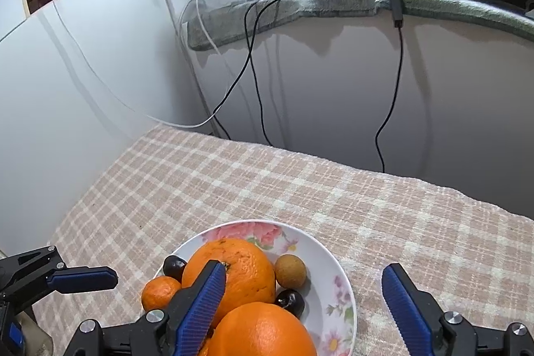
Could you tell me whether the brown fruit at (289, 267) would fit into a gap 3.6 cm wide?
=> yes
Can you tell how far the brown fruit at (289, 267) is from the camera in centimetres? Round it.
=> 18 cm
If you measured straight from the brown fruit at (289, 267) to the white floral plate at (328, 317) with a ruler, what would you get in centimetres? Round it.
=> 5 cm
